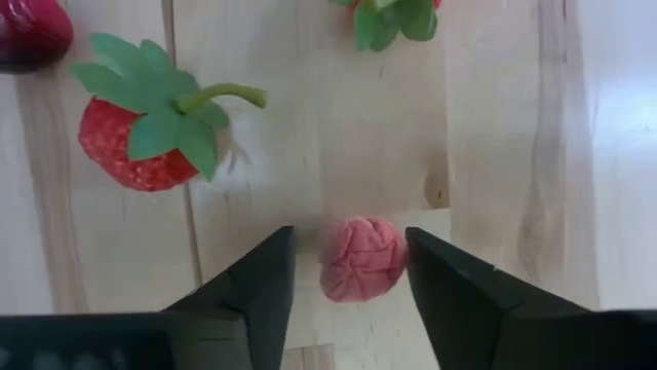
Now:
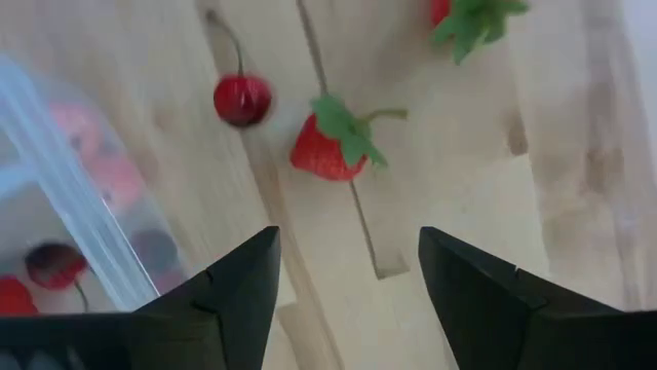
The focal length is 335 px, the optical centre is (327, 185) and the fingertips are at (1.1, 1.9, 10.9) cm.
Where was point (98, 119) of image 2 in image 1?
out of view
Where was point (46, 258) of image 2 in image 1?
out of view
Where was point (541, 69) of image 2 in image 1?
[480, 97]
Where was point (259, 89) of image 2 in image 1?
[37, 13]
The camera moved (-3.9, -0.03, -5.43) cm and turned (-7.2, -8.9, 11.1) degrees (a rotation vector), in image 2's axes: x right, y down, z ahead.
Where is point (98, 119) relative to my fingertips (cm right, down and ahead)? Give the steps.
Same point in image 1: out of view, so can't triangulate
Estimated depth ≈ 15.9 cm
Right of the camera ≈ -11.1 cm
Down from the camera ≈ -3.2 cm
From the fingertips = (right, down, depth) - fingertips = (-11.1, -3.2, 15.9) - (1.1, 1.9, 10.9) = (-12.2, -5.1, 5.0) cm
Between the fingers? no
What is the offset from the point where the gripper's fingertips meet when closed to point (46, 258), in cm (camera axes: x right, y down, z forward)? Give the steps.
Same point in image 1: out of view, so can't triangulate
Estimated depth ≈ 16.1 cm
Right of the camera ≈ -13.7 cm
Down from the camera ≈ 3.5 cm
From the fingertips = (right, down, depth) - fingertips = (-13.7, 3.5, 16.1) - (1.1, 1.9, 10.9) = (-14.8, 1.6, 5.2) cm
Between the fingers? no
